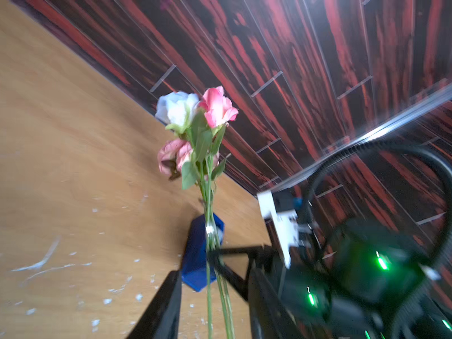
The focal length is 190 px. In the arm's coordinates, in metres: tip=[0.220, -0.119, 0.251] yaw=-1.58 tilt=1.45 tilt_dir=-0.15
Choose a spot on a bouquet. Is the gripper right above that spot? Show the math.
Bouquet: at (197, 119)
Spot straight below the gripper: below the image
Gap right in the image ≈ 0.004 m
Gap up in the image ≈ 0.239 m
Image right, in the arm's axes = (cos(yaw), sin(yaw)) = (cos(-1.58), sin(-1.58)) = (-0.009, -1.000)
Image up, in the arm's axes = (-sin(yaw), cos(yaw)) = (1.000, -0.009)
Move = gap right × image right + gap up × image up = 0.004 × (-0.009, -1.000) + 0.239 × (1.000, -0.009) = (0.239, -0.006) m
Target = tip + move = (0.220, -0.119) + (0.239, -0.006) = (0.459, -0.125) m
Length of the move = √(0.239² + (-0.006)²) = 0.239 m
Lined up (within 0.02 m)? 0.239 ≥ 0.02, so no
